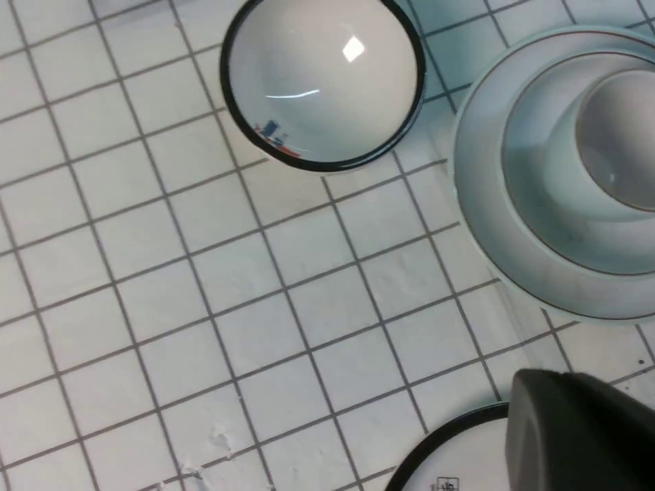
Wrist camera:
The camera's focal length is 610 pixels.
1. Let me check the distance from pixel (125, 339) to pixel (350, 54).
Options: 33.4 cm | 21.4 cm
21.4 cm
2. Estimate depth: pixel (251, 444).
Options: 22.7 cm | 56.1 cm | 14.4 cm | 35.7 cm
35.7 cm
3. What's the straight distance from pixel (356, 123) over to pixel (343, 459)?
Options: 19.7 cm | 10.4 cm
19.7 cm
4. Pixel (343, 459) — depth?
Options: 4.5 cm | 17.9 cm | 35.7 cm | 9.0 cm
35.7 cm
